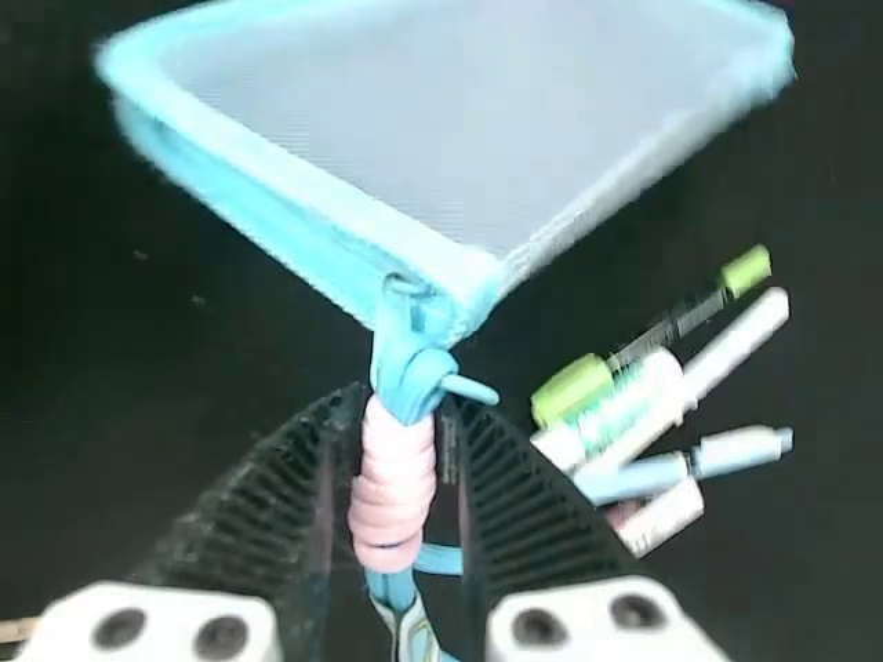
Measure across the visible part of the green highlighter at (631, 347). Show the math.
Physical span ≈ 14.3 cm
Edge pixels: (533, 416), (767, 252)
Apparent span = √((767 − 533)² + (416 − 252)²) = 286 px
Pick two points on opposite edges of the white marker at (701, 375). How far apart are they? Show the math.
Physical span ≈ 12.9 cm
Edge pixels: (602, 472), (785, 294)
Apparent span = √((785 − 602)² + (472 − 294)²) = 255 px
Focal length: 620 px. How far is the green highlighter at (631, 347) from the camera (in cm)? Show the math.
Depth = focal length × physical span ÷ apparent span = 620 × 14.3 ÷ 286 = 31.0 cm
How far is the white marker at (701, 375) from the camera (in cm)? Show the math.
Depth = focal length × physical span ÷ apparent span = 620 × 12.9 ÷ 255 = 31.4 cm
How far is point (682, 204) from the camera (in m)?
0.30
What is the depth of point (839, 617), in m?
0.34
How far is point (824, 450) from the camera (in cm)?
32.7
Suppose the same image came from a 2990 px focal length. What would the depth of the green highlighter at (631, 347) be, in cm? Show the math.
Depth = focal length × physical span ÷ apparent span = 2990 × 14.3 ÷ 286 = 149.5 cm
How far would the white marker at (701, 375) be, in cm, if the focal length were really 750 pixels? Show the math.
Depth = focal length × physical span ÷ apparent span = 750 × 12.9 ÷ 255 = 37.9 cm
